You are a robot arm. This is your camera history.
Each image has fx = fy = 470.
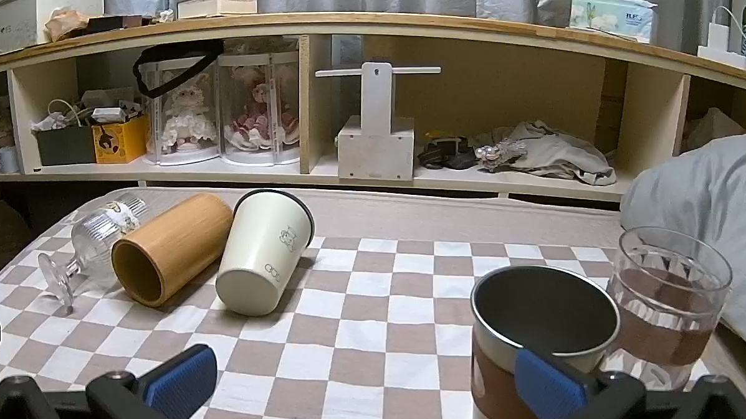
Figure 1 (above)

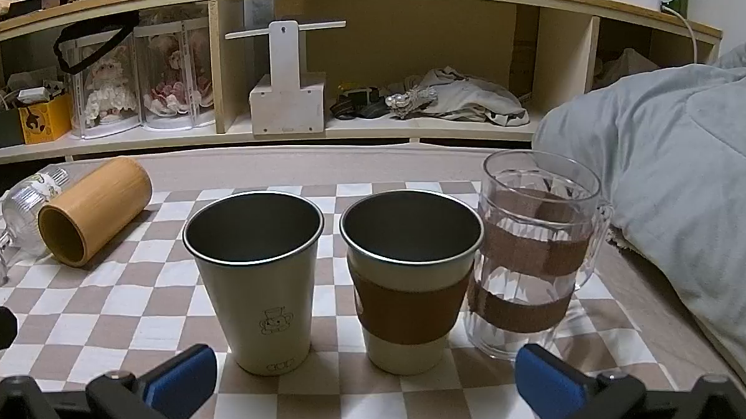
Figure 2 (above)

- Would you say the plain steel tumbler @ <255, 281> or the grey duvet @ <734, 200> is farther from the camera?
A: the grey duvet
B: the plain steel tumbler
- A: the grey duvet
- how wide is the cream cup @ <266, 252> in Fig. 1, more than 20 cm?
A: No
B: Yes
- A: No
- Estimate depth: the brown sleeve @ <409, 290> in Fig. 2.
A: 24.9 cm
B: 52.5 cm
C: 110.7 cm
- A: 24.9 cm
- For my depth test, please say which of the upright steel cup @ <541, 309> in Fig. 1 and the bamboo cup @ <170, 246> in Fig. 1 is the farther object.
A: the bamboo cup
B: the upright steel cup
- A: the bamboo cup
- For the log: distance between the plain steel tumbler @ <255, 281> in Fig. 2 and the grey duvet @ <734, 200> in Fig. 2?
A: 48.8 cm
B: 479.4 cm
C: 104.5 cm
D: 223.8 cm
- A: 48.8 cm
